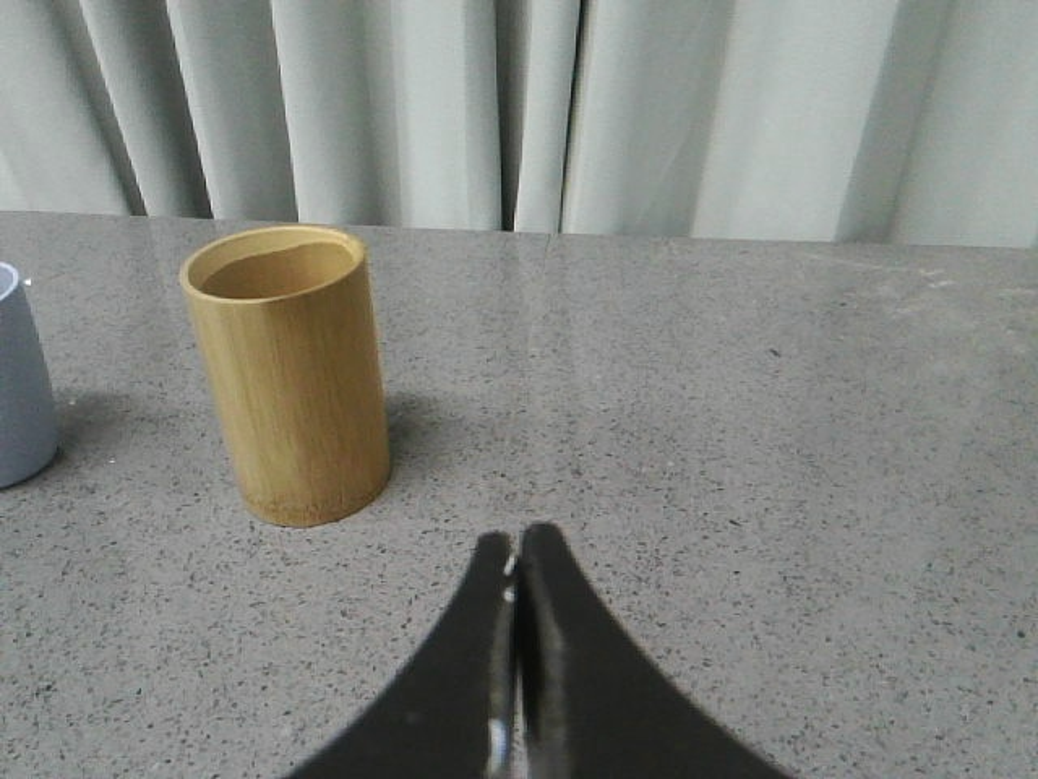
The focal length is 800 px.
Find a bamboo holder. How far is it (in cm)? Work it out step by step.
Pixel: (265, 284)
Endpoints: (268, 227), (304, 527)
Size in the image = √((304 − 268)² + (527 − 227)²) = 302 px
True size ≈ 14.8 cm
Distance from the camera = focal length × true size ÷ size in the image = 800 × 14.8 ÷ 302 = 39.2 cm
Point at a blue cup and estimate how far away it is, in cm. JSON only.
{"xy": [26, 398], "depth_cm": 41.1}
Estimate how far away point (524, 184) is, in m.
0.693
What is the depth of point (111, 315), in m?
0.587
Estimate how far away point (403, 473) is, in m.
0.432
